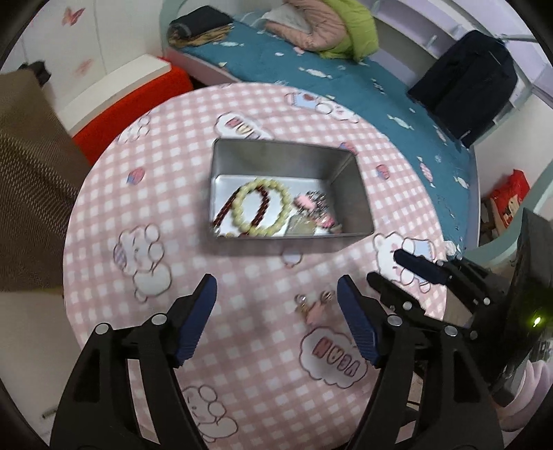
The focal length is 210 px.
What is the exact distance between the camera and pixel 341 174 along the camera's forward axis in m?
0.231

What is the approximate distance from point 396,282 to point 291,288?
14.5 centimetres

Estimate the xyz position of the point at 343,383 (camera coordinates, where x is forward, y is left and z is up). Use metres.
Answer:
(0.180, -0.075, -0.181)

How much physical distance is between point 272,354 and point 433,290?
0.254m

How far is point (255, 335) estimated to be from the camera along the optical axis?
185mm

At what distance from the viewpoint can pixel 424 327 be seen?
0.103 m

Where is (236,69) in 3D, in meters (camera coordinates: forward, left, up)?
(0.731, 0.176, 0.659)

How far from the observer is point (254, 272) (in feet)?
0.677

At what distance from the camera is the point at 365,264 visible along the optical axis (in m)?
0.236

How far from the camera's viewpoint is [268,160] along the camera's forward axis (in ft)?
0.701

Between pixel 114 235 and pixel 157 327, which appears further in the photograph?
pixel 114 235

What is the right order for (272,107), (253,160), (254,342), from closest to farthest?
(254,342)
(253,160)
(272,107)

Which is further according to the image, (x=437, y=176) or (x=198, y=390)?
(x=437, y=176)

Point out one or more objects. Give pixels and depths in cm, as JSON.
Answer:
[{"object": "small pink trinket", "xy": [315, 308], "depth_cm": 20.3}, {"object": "desk", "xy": [114, 194], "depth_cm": 19.7}]

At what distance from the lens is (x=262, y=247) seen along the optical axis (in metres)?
0.180

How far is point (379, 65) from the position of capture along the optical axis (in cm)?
115.0

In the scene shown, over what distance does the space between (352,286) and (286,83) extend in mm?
897

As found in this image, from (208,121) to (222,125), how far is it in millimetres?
23
